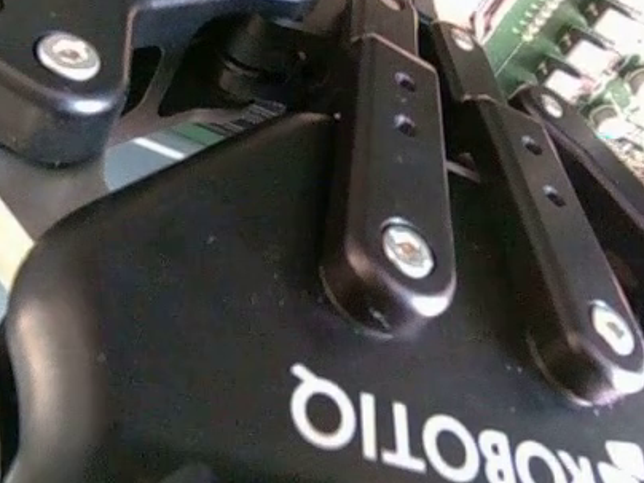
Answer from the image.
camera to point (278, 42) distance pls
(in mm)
That's 102mm.
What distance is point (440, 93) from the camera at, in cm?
The camera is 10.5cm from point (440, 93).
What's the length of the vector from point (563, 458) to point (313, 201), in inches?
About 1.4in, straight-line.
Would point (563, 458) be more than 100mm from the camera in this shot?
no
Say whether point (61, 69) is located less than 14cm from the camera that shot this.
yes
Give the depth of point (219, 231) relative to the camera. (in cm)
That's 6.4cm.
